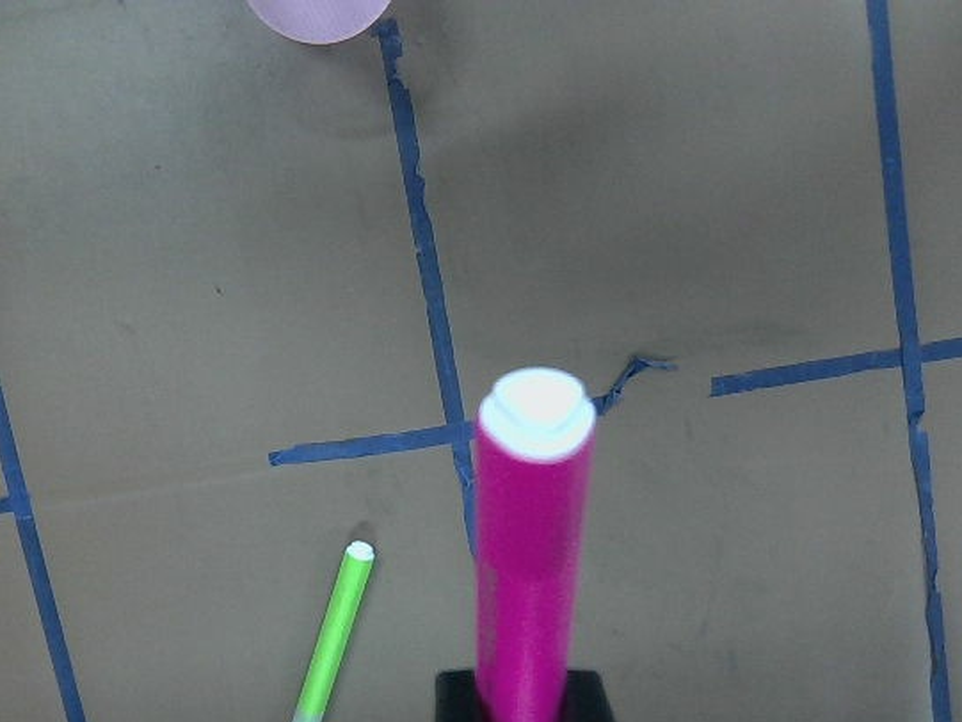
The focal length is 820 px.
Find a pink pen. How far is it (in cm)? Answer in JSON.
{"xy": [537, 417], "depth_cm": 10.6}
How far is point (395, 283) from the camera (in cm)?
42.5
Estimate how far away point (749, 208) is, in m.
0.42
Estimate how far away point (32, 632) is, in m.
0.45
